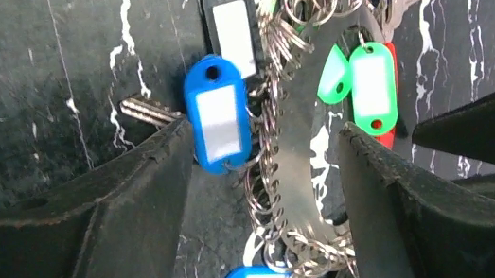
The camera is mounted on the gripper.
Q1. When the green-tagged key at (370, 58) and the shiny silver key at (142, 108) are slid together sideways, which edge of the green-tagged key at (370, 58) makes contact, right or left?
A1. left

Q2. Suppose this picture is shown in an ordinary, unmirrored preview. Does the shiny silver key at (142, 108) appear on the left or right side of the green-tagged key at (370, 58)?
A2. left

